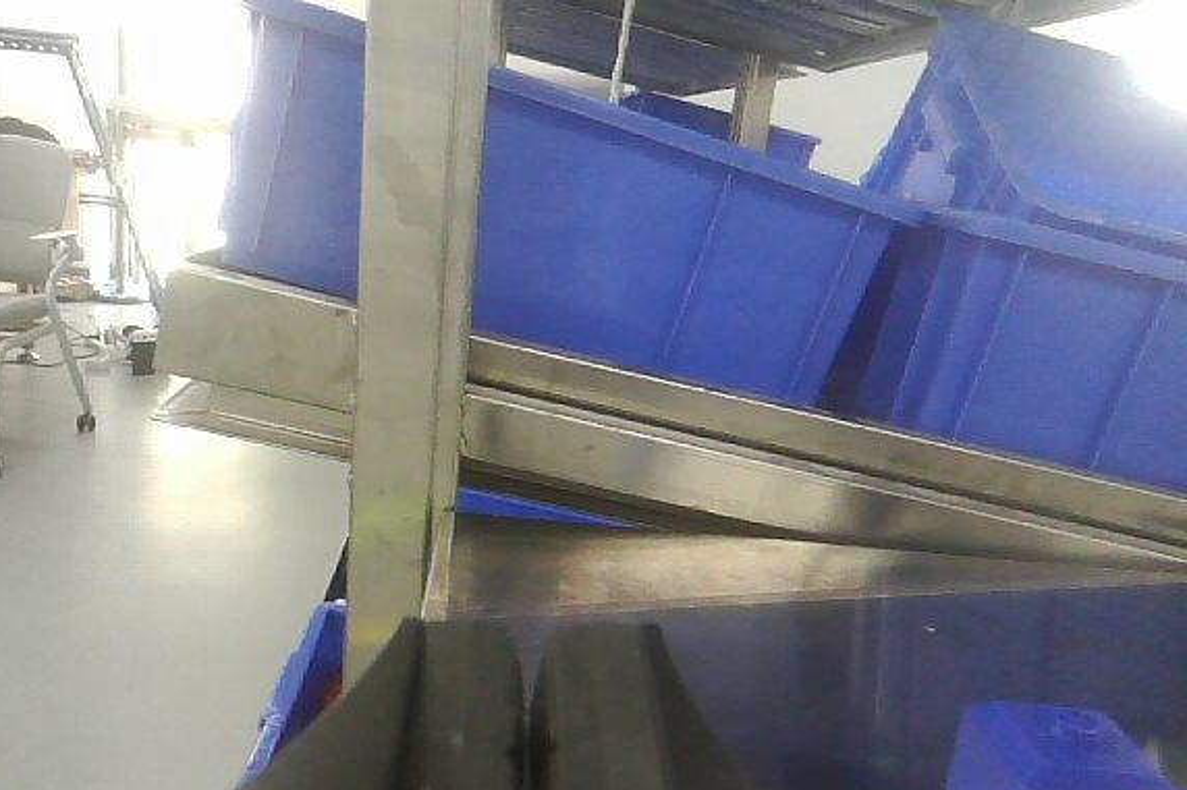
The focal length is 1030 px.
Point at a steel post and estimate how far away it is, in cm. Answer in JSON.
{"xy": [416, 309], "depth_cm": 58.1}
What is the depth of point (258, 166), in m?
0.651
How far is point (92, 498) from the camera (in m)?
2.422
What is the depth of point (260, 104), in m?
0.639
